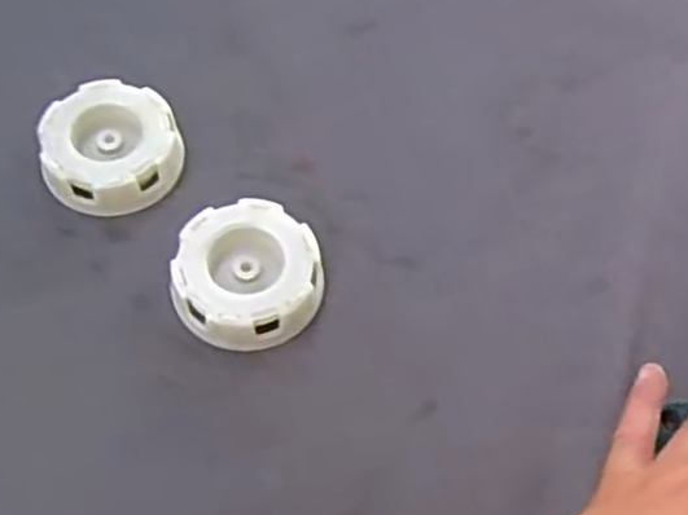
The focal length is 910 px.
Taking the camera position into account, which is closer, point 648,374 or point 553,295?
point 648,374

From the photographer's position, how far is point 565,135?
1.472 feet

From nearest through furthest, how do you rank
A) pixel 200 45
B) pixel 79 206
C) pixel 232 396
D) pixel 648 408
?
pixel 648 408 < pixel 232 396 < pixel 79 206 < pixel 200 45

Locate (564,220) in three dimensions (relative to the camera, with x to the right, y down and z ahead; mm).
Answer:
(101, -17, 422)

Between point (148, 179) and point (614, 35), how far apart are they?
10.24 inches

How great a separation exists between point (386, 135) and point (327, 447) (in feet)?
0.529

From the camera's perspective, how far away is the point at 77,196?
1.381 feet

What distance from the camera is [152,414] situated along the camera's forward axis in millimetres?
381

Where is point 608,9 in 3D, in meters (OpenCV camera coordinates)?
(0.145, -0.136, 0.506)

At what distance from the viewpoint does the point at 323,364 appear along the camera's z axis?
15.42 inches

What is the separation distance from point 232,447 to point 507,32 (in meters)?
0.267

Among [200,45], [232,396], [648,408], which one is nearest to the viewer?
[648,408]

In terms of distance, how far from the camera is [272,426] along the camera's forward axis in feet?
1.238

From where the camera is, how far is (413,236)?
418 millimetres

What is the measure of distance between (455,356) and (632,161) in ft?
0.454

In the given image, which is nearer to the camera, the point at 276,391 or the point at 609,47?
the point at 276,391

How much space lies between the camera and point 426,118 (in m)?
0.457

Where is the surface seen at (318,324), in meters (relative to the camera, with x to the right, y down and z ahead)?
(-0.011, 0.030, 0.401)

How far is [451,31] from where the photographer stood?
49.2 centimetres

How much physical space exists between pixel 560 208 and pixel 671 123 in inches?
3.47

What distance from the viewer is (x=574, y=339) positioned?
0.398 metres

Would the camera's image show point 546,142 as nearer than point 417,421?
No

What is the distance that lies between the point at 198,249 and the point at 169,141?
2.47 inches
